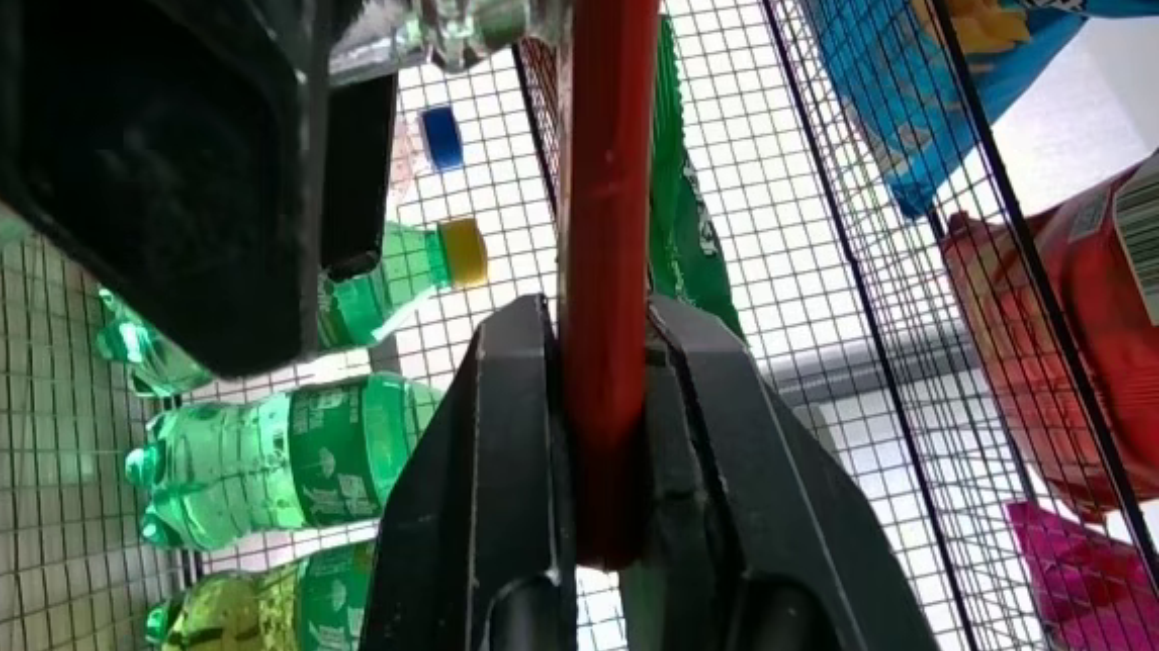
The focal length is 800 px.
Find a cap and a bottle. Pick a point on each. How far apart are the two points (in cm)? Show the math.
Cap: at (460, 235), depth ≈ 34.6 cm
Bottle: at (306, 457), depth ≈ 31.3 cm
Difference across the image ≈ 10.6 cm
Depth difference = 34.6 - 31.3 = 3.3 cm
Total distance = √(difference across the image² + depth difference²) = √(10.6² + 3.3²) = 11.1 cm
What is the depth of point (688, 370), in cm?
7.5
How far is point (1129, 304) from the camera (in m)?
0.257
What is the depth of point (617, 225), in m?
0.065
